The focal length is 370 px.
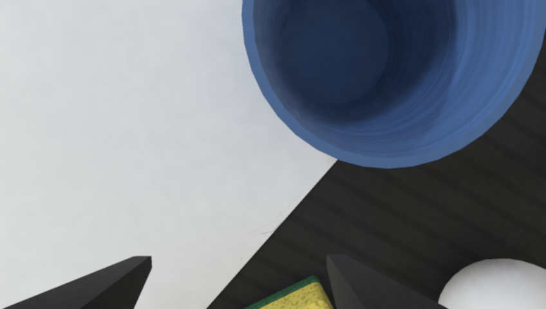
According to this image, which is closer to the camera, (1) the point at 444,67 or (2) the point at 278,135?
(1) the point at 444,67

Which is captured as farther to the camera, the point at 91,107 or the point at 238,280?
the point at 238,280

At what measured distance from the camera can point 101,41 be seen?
0.176 meters

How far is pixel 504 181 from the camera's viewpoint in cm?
19.8

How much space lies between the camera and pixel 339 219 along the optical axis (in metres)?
0.197

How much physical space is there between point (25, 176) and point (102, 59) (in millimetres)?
72

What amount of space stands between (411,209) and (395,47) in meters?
0.086

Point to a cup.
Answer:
[391,71]

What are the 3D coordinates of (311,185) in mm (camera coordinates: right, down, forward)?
(20, 16, 192)

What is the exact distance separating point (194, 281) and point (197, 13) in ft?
0.456

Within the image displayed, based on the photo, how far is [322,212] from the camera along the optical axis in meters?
0.196

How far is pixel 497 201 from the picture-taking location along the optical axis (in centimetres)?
19.9

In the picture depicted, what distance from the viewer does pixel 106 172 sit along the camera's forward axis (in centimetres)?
18.7

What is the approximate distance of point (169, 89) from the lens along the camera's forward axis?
18.1 cm

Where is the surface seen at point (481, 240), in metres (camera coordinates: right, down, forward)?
(0.116, 0.048, 0.203)

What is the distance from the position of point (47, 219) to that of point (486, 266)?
22.0 centimetres

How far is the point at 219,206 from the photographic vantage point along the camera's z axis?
19.2 cm

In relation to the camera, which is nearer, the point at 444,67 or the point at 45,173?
the point at 444,67
